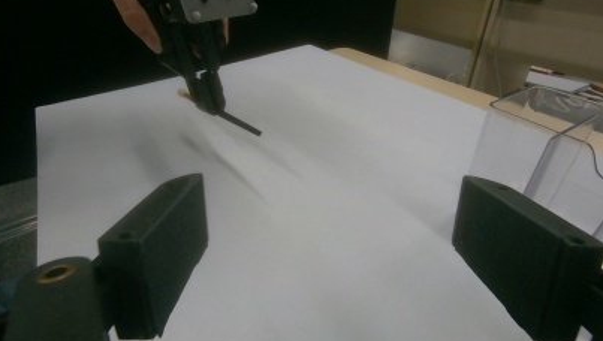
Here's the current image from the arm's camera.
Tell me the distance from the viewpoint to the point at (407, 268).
23.5 cm
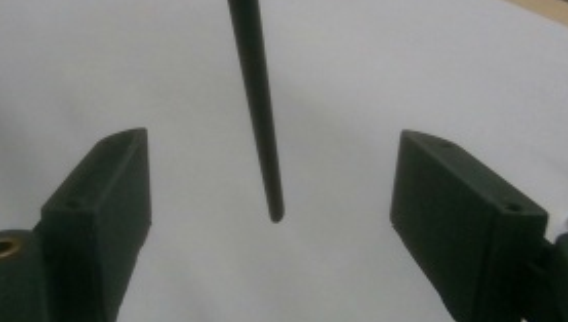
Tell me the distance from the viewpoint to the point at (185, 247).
20.8 cm
